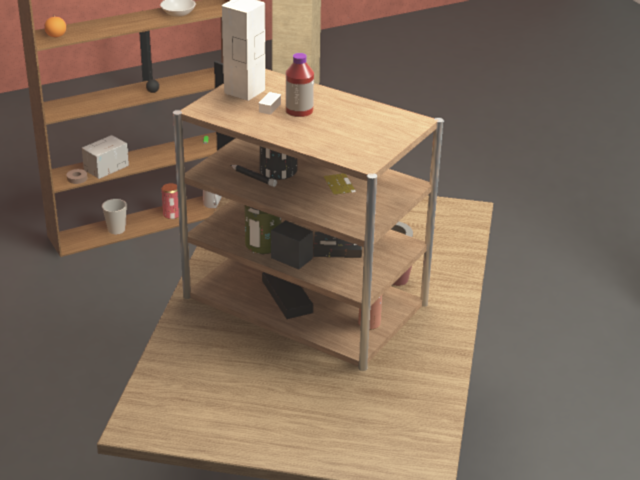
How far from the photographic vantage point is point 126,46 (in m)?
5.572

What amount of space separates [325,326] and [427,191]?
40.6 centimetres

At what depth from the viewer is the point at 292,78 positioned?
2.634m

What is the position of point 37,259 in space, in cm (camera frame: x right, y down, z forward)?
(-101.2, 7.0, 429.0)

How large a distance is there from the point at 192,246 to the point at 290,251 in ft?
5.511

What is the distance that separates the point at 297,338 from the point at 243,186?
0.383 metres

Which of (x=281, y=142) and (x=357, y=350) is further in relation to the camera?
(x=357, y=350)

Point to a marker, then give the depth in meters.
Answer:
[255, 175], 2.762 meters

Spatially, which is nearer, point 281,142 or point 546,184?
point 281,142

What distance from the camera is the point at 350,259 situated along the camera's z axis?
9.181 feet

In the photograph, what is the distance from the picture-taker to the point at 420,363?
277.0cm

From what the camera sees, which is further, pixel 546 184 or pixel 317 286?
pixel 546 184

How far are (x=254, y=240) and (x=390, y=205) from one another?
0.335 meters

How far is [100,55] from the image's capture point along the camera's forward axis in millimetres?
5531

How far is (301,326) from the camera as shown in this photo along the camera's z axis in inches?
112.24

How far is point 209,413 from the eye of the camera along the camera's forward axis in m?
2.613

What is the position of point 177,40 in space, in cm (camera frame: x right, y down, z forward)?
(-67.6, -94.7, 568.5)

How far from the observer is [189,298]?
2.965 metres
